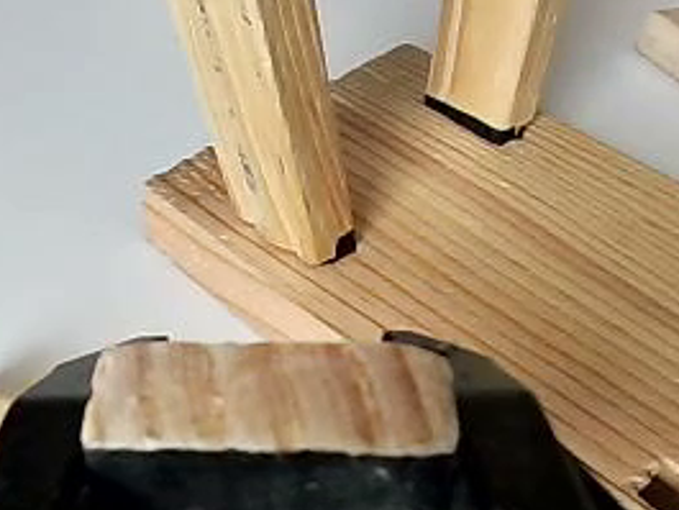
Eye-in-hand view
I want to know how far the point at (331, 306) is from the camera.

Roughly 219 mm.

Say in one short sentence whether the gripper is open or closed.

The gripper appears to be closed around an object.

Checking: how far is the point at (175, 362) from my camera right now?

Roughly 71 mm.

What's the depth to the point @ (267, 413)?

Roughly 67 mm.

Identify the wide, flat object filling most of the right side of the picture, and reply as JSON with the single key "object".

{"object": "wooden board"}

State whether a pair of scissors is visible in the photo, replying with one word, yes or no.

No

